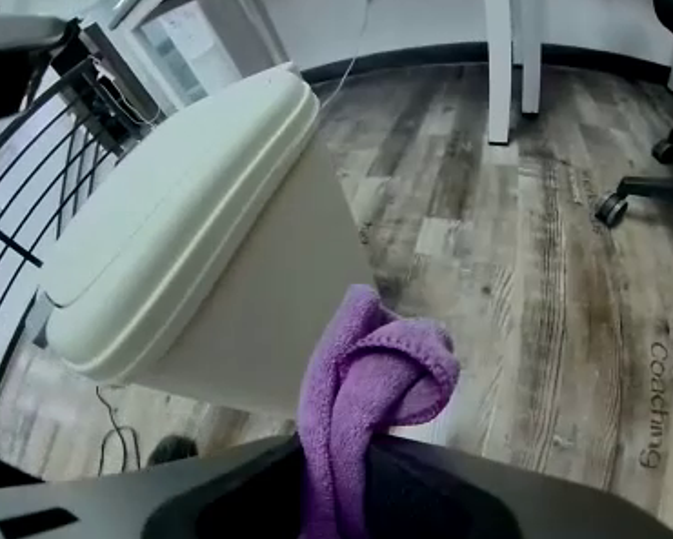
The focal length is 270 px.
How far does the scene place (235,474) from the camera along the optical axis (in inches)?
2.35

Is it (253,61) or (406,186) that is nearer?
(406,186)

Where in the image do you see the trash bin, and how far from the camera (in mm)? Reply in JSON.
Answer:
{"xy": [202, 224], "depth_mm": 128}

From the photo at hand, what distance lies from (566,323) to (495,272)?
0.152 m

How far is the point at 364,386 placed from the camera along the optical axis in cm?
9.2

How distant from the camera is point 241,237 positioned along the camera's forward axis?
5.86 inches

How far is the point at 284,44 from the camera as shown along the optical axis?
1.322 m

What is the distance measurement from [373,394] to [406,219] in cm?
56.3

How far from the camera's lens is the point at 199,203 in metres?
0.127

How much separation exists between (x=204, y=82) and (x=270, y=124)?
163.2cm

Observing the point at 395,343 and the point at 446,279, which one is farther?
the point at 446,279

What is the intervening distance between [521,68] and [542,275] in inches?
42.48

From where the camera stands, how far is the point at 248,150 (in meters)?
0.148

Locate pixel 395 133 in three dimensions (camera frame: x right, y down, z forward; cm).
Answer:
(18.9, -44.0, 84.9)

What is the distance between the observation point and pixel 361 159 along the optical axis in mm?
818

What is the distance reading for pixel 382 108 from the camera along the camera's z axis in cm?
99.4

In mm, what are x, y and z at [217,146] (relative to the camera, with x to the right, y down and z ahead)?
(-65, -69, 141)

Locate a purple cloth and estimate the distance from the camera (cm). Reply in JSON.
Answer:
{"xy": [366, 381], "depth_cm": 9.2}

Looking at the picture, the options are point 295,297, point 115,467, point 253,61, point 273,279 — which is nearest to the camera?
point 273,279
